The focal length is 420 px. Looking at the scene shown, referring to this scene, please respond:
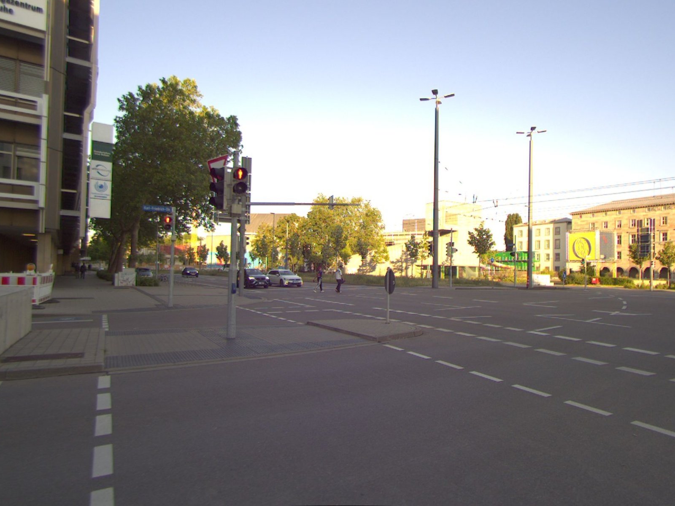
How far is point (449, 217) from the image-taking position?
72890mm

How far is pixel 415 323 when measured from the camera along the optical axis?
9391 mm

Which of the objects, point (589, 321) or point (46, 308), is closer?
point (589, 321)

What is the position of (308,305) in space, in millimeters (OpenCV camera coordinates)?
(-1059, 1877, 15279)

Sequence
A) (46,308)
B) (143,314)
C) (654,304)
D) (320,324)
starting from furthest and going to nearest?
(654,304)
(46,308)
(143,314)
(320,324)

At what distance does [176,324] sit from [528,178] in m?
37.9

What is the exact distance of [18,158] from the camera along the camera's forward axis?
2478cm

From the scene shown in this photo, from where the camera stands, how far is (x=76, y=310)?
517 inches

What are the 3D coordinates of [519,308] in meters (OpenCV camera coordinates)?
(6.19, 1.82, 13.96)

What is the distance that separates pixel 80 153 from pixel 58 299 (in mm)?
10762

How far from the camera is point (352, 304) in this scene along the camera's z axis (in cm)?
1561

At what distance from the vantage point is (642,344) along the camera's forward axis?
7.86 m

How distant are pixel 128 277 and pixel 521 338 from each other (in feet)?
96.6

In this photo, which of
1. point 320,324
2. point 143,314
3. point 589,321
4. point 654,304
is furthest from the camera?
point 654,304

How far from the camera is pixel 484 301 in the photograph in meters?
16.8

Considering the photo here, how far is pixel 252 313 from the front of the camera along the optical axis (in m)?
12.5

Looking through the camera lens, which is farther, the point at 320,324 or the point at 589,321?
the point at 589,321

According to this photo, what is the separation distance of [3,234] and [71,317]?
23634mm

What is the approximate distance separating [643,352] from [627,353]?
303 mm

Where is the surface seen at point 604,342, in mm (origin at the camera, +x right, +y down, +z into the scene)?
(5163, 1660, 7934)

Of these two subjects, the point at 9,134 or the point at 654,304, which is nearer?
the point at 654,304

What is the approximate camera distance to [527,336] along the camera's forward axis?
8.48m

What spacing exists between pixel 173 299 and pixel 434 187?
70.9ft
